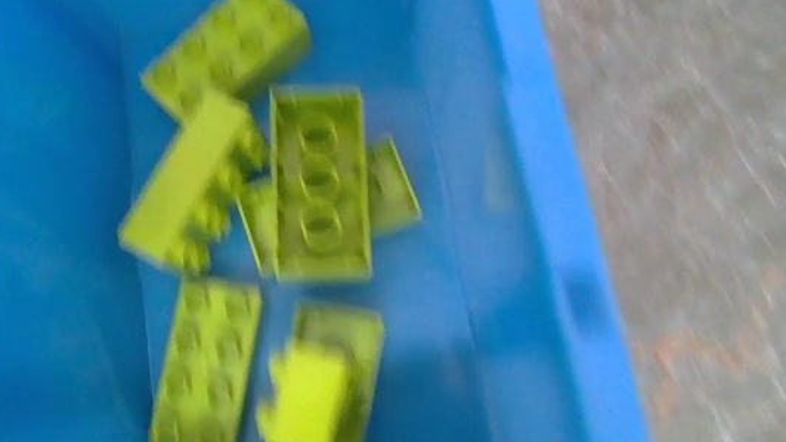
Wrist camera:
Operator: Tearing strips off a print of this image starting at its top, which of the lime green studded brick @ (191, 192) or the lime green lego @ (250, 39) is torn away first?
Robot: the lime green lego
Operator: Want the lime green lego @ (250, 39) farther from the image centre? Push it from which side, right or left?
Robot: right
Operator: A crop window starts centred on the image; to move it farther from the lime green studded brick @ (191, 192), should it slide right or left?
Robot: right
Operator: With a gradient filter shading the lower part of the frame, which of the lime green lego @ (250, 39) or the lime green studded brick @ (191, 192) receives heavier shading?
Robot: the lime green studded brick
Operator: If the robot turns its camera a little to the left, does the lime green studded brick @ (191, 192) move toward the middle of the view?
Robot: yes
Operator: From the viewpoint of someone looking back toward the camera, is the blue bin @ (16, 135) on their right or left?
Robot: right
